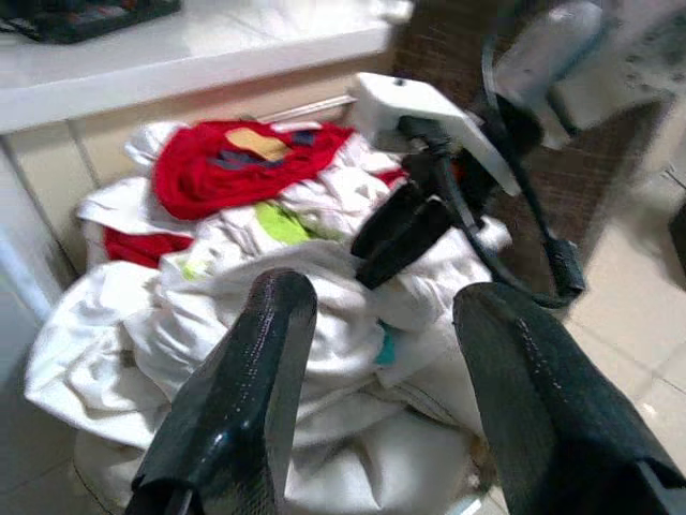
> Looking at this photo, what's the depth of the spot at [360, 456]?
11.8in.
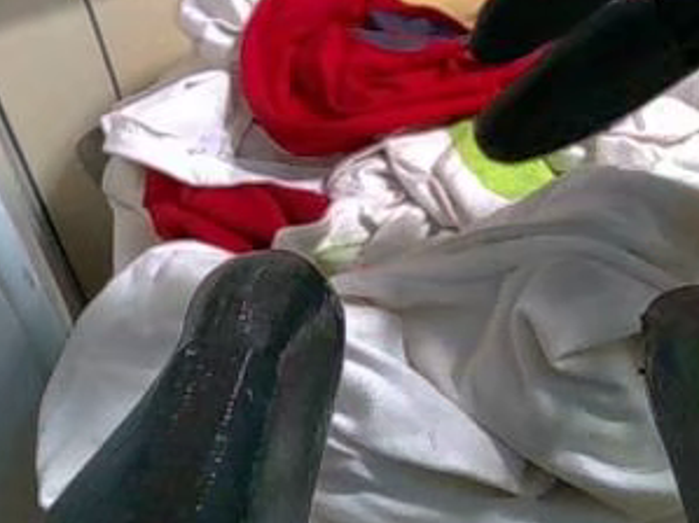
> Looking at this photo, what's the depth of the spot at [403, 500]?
10.2in.
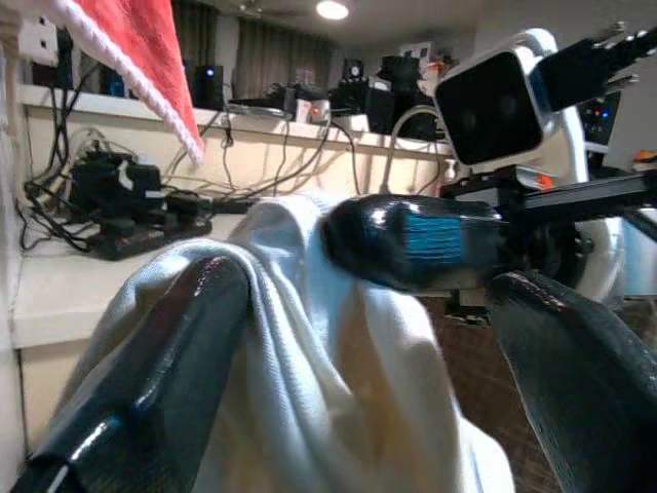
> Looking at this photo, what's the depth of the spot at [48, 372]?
17.8in.
